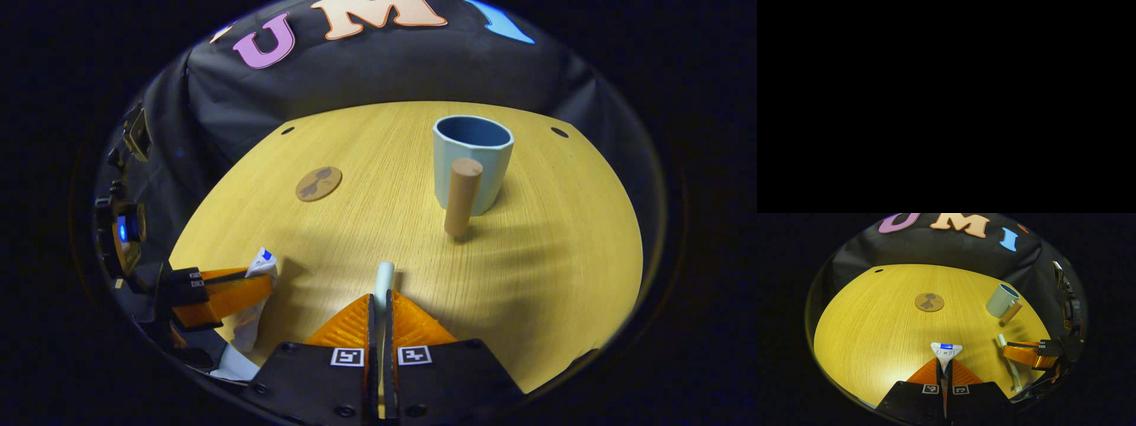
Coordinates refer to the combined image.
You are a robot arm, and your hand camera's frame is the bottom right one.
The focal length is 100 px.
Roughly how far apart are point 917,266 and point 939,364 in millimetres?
532

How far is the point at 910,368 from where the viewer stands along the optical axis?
0.131m

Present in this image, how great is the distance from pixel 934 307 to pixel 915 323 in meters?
0.067

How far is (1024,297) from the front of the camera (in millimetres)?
646

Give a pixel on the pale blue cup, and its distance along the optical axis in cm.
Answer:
(1001, 300), 21.7 cm

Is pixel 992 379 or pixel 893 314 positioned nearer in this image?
pixel 992 379

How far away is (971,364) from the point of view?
0.156 metres

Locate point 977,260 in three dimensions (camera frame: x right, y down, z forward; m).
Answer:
(0.205, -0.453, 0.476)

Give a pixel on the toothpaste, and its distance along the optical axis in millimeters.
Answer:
(945, 351), 130 millimeters

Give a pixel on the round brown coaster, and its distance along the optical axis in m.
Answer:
(929, 302), 0.237 m

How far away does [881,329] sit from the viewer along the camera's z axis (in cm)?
16.4

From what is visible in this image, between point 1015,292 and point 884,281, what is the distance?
1.499 feet

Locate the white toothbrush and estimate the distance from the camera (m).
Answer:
(1014, 372), 0.128 m

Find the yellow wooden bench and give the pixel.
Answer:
[875,325]

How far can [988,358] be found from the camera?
0.557 feet

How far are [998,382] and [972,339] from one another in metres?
0.128

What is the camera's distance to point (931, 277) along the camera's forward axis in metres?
0.347

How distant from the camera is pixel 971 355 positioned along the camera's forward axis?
0.552 ft

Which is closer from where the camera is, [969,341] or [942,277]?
[969,341]

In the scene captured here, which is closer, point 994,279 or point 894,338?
point 894,338

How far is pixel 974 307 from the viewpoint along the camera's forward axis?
0.270 m

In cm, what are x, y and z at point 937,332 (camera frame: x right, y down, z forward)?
(-1.8, 2.6, 18.9)
